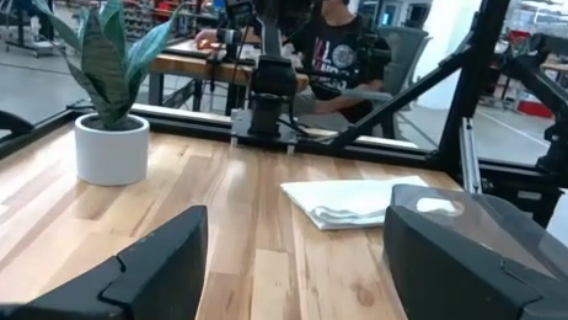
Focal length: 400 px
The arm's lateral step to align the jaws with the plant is 8.0in left.
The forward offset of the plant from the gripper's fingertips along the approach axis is 15.5in.
